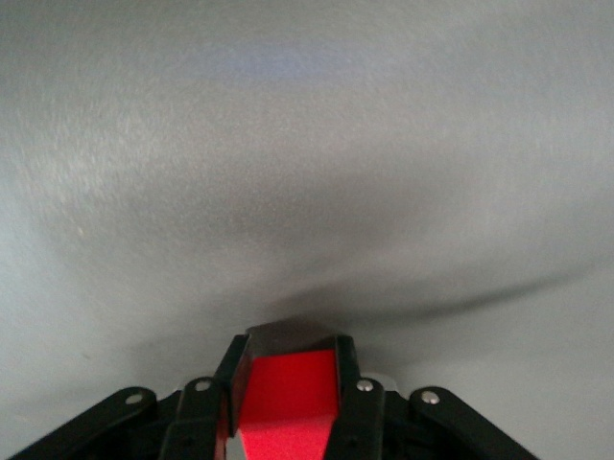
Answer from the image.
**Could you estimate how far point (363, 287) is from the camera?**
0.142 meters.

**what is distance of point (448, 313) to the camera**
0.143 meters.

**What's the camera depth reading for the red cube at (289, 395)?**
0.129 meters.

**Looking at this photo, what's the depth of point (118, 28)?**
0.120 meters.

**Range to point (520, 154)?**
0.124 meters.

